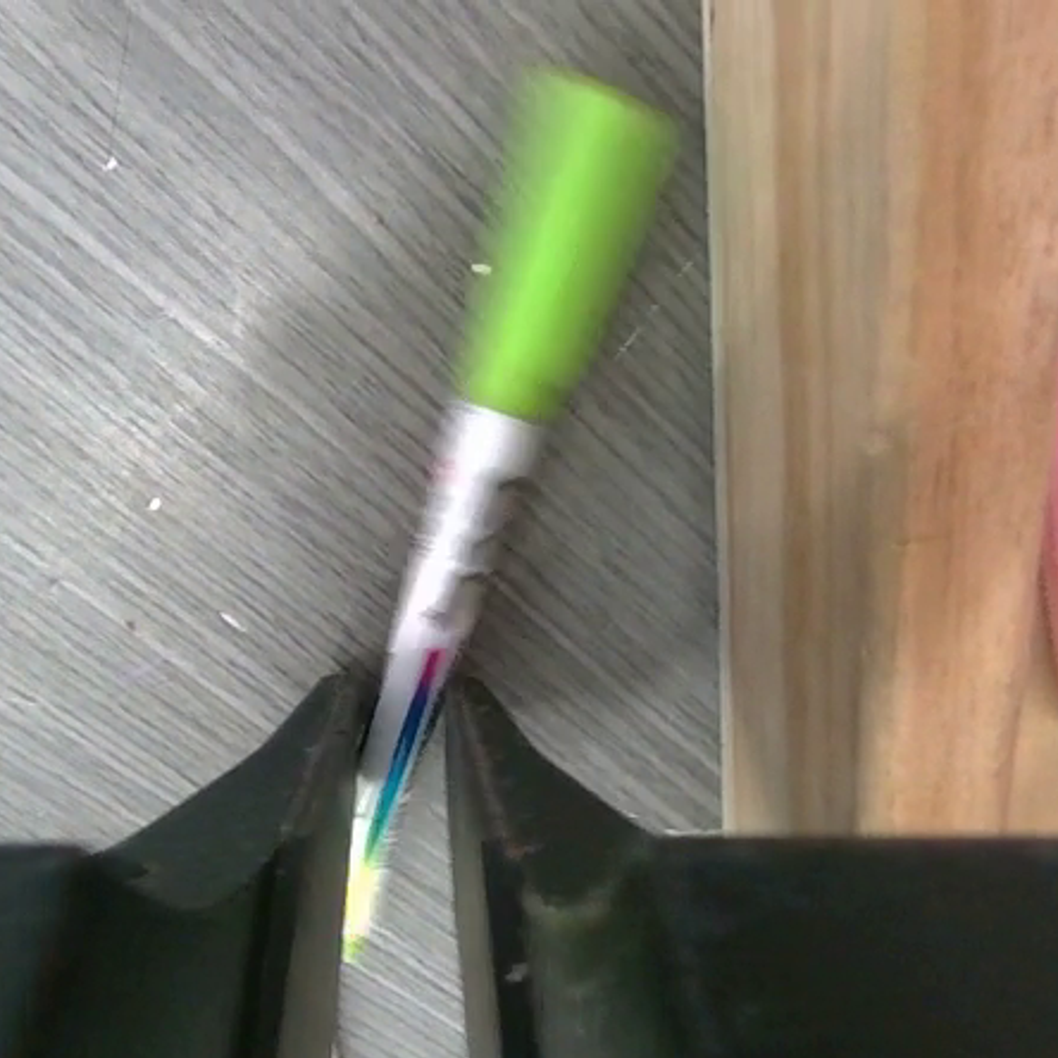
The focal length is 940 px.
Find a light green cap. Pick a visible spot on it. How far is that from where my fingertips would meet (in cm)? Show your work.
Where the fingertips would meet: at (400, 695), depth ≈ 14.9 cm
Light green cap: at (587, 160), depth ≈ 11.5 cm
Ahead = object depth - fingertip depth = 11.5 - 14.9 = -3.4 cm
Right of the fingertips ≈ 2.4 cm
Down from the fingertips ≈ -7.0 cm
Distance = sqrt(ahead^2 + right^2 + down^2) = sqrt((-3.4)^2 + 2.4^2 + (-7.0)^2) = 8.1 cm
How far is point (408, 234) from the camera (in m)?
0.124
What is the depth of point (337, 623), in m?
0.147
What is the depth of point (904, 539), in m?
0.087
